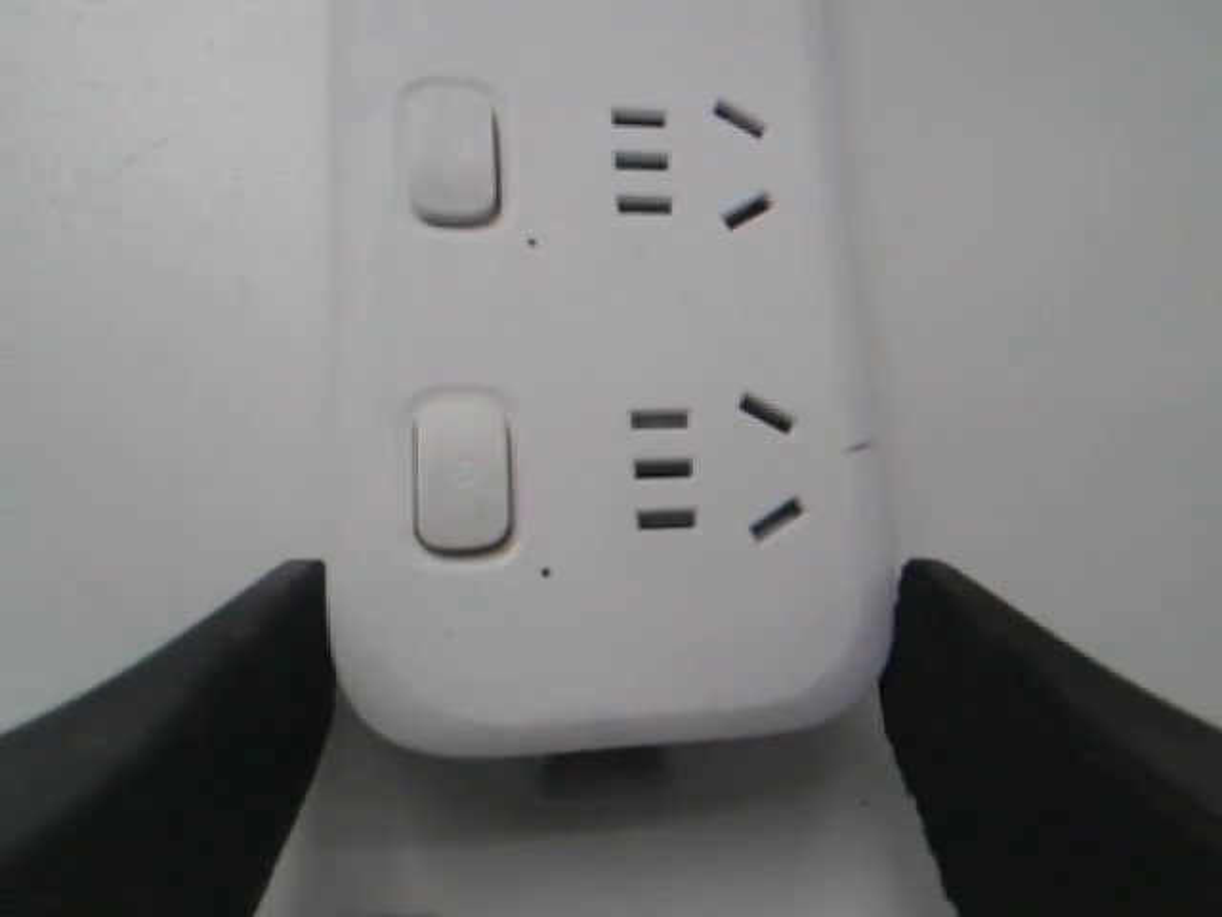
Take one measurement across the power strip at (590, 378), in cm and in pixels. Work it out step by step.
Real size ≈ 6.8 cm
Edges: (335, 378), (862, 378)
Apparent size = 862 - 335 = 527 px
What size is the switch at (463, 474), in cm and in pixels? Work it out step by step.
Real size ≈ 2.0 cm
Edges: (463, 392), (463, 553)
Apparent size = 553 - 392 = 161 px
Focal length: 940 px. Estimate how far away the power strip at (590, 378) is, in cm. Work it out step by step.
Distance from the camera = focal length × real size / apparent size = 940 × 6.8 / 527 = 12.1 cm
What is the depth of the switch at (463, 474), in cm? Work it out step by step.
Distance from the camera = focal length × real size / apparent size = 940 × 2.0 / 161 = 11.7 cm
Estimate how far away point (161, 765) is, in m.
0.07
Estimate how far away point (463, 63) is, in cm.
12.7
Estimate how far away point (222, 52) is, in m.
0.15
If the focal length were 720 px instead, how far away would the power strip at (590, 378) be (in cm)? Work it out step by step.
Distance from the camera = focal length × real size / apparent size = 720 × 6.8 / 527 = 9.3 cm
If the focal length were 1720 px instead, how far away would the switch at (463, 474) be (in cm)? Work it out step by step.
Distance from the camera = focal length × real size / apparent size = 1720 × 2.0 / 161 = 21.4 cm
